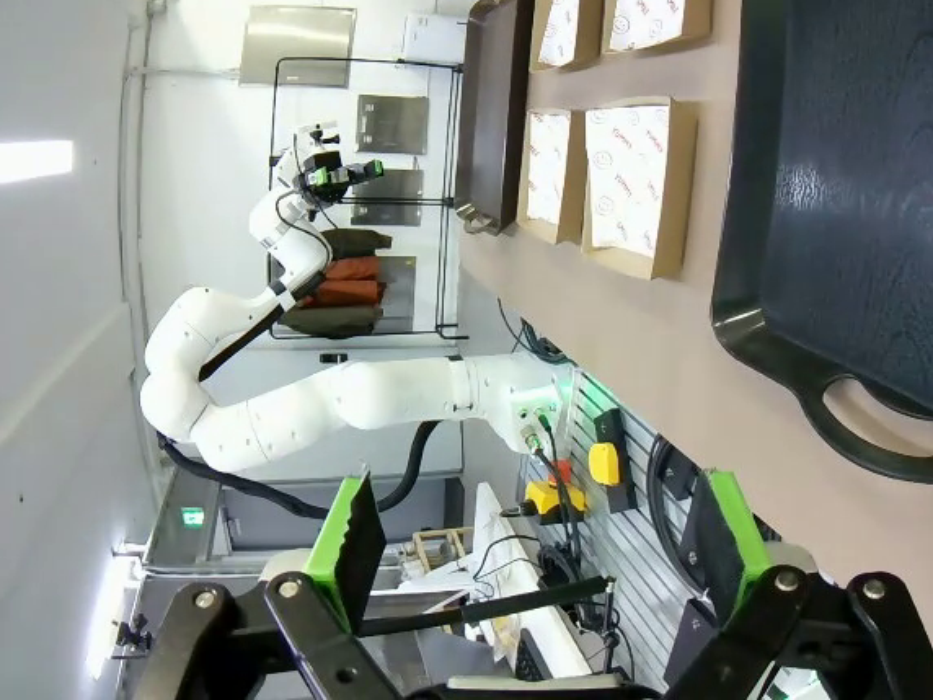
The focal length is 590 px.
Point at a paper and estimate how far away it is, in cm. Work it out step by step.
Location: (625, 136)
Edge pixels: (627, 108), (627, 248)
Span in the image = 248 − 108 = 140 px
Real span ≈ 12.6 cm
Depth = focal length × real span ÷ span in the image = 590 × 12.6 ÷ 140 = 53.1 cm
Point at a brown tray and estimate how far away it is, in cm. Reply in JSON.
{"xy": [486, 103], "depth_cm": 94.8}
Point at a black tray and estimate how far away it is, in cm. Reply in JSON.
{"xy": [883, 255], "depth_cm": 27.5}
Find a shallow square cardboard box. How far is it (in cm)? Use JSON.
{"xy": [664, 263], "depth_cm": 46.3}
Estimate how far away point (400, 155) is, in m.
4.251
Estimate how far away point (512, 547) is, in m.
1.102
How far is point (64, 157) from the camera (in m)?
2.383
